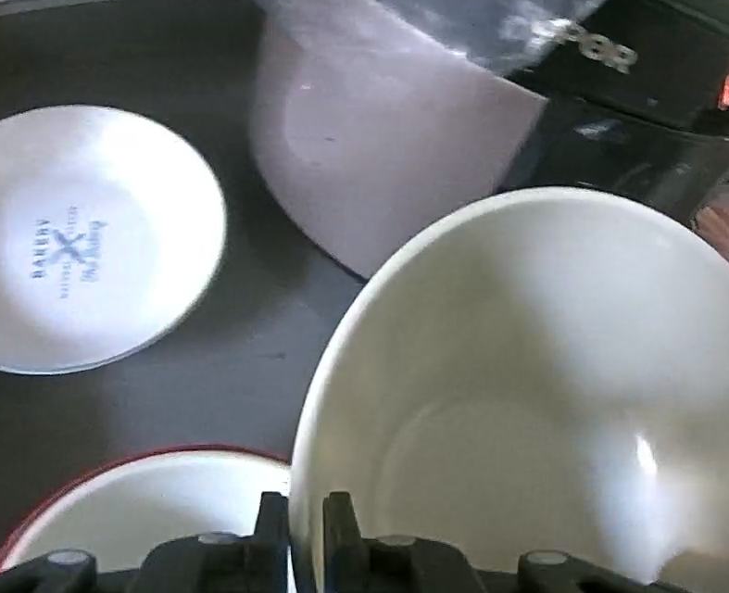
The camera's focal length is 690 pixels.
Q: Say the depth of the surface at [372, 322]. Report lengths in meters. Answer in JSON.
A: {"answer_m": 0.14}
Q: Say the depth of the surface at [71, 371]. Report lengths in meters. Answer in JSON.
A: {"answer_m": 0.30}
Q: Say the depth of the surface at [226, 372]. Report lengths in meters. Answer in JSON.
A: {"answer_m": 0.35}
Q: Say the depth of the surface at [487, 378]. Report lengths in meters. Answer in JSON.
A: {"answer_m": 0.20}
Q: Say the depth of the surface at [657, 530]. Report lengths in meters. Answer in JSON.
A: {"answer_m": 0.20}
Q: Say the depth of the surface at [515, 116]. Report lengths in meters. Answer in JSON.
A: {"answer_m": 0.26}
